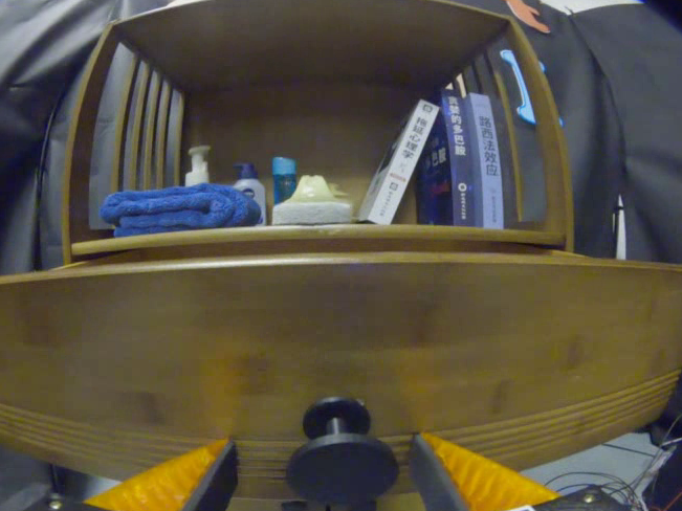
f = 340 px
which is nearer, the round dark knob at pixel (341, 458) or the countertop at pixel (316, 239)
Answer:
the round dark knob
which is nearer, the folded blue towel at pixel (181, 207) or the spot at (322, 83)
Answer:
the folded blue towel at pixel (181, 207)
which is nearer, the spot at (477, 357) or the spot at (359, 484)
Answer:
the spot at (359, 484)
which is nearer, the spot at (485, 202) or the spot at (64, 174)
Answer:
the spot at (64, 174)
